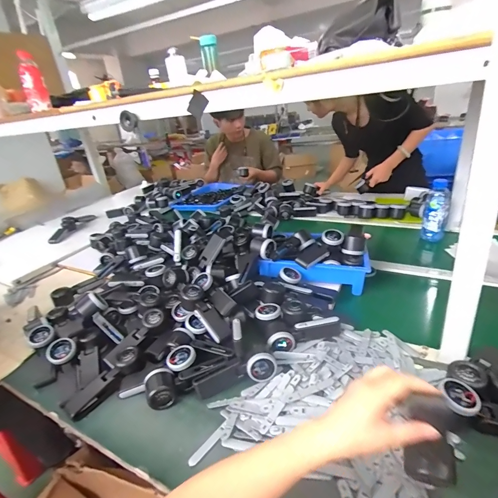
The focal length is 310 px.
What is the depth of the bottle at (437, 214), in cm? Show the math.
Edges: (443, 178), (429, 242)
Physical size ~ 22.1 cm
Size in the image = sqrt((443 - 429)**2 + (242 - 178)**2) = 66 px
Distance from the camera = focal length * physical size / size in the image = 310 * 22.1 / 66 = 103.8 cm
